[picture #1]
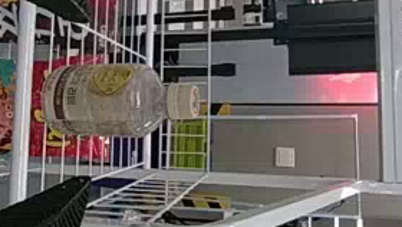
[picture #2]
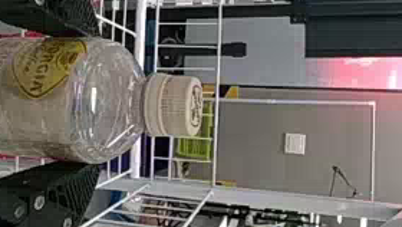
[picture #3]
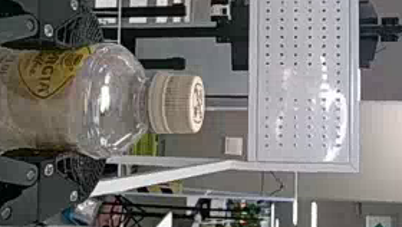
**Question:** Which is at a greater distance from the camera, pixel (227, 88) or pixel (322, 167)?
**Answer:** pixel (227, 88)

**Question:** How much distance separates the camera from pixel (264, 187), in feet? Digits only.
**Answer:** 7.1

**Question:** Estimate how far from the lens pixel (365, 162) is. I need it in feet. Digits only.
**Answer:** 6.8

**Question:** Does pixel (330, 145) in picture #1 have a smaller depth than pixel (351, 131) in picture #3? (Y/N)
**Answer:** N

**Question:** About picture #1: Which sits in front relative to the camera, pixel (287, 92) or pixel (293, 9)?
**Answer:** pixel (293, 9)

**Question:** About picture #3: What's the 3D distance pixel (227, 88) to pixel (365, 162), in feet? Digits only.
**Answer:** 3.5

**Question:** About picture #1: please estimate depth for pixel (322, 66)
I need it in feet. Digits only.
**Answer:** 4.6

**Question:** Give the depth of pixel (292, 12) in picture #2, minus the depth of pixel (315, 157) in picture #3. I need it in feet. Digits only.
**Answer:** 2.1

